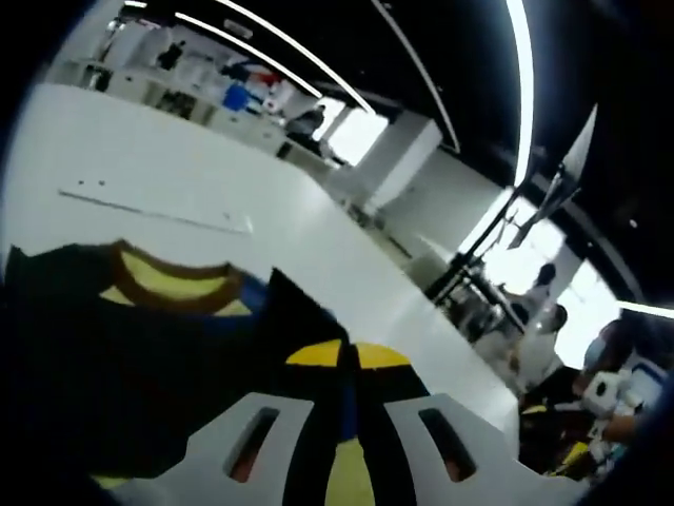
measured distance the thin pale strip at (158, 213) to pixel (202, 185): 0.14 meters
which nearer the thin pale strip at (158, 213) or pixel (448, 174): the thin pale strip at (158, 213)
camera-nearest of pixel (326, 63) and pixel (468, 380): pixel (468, 380)
distance from camera to pixel (375, 122): 4.71 meters
nearest pick (pixel (379, 258), pixel (202, 185)): pixel (202, 185)
estimated depth of pixel (412, 175): 4.15 meters
